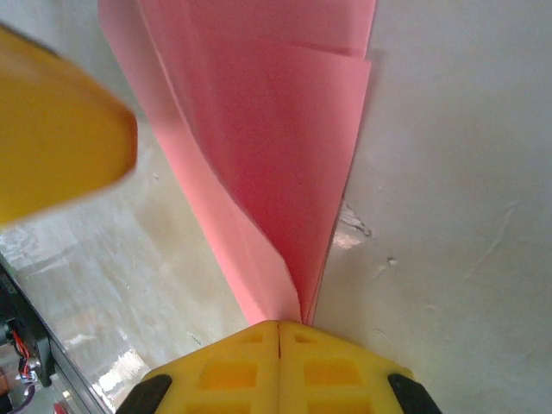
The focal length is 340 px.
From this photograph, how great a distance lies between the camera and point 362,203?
0.070 m

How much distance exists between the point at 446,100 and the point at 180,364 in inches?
2.72

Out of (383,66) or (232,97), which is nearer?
(383,66)

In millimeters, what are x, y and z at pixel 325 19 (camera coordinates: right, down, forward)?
(9, -36, 64)

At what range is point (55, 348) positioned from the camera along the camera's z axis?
0.297 meters

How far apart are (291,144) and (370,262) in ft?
0.102

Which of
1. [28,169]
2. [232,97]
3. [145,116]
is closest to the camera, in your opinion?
[28,169]

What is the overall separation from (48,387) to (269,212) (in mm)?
377

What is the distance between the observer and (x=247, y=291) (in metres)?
0.100

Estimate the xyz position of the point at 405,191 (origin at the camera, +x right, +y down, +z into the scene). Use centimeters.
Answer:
(2.4, -0.4, 6.3)

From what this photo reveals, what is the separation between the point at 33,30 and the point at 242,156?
0.151 meters

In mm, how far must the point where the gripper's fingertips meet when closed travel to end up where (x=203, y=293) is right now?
36

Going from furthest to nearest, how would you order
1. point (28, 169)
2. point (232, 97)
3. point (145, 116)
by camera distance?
point (145, 116), point (232, 97), point (28, 169)

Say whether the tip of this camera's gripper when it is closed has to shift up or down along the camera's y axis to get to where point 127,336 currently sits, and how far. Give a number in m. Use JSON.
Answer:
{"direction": "down", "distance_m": 0.030}

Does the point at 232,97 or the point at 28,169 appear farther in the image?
the point at 232,97

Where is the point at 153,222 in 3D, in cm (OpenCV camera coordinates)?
(-4.7, 0.5, 12.9)

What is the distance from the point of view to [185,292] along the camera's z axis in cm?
12.5

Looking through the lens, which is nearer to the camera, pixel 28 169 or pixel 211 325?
pixel 28 169

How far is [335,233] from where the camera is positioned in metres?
0.076

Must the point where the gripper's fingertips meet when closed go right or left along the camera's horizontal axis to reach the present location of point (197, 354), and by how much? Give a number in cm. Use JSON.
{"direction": "left", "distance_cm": 1.7}

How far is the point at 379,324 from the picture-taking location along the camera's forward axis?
7.4 cm

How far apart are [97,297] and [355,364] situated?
0.560ft

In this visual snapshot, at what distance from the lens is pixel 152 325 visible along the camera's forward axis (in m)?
0.151

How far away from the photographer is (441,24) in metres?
0.053

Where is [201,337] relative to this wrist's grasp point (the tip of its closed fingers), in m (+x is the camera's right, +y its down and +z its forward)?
(-0.028, 0.012, 0.032)

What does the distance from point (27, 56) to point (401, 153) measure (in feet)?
0.271

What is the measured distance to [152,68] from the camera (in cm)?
10.6
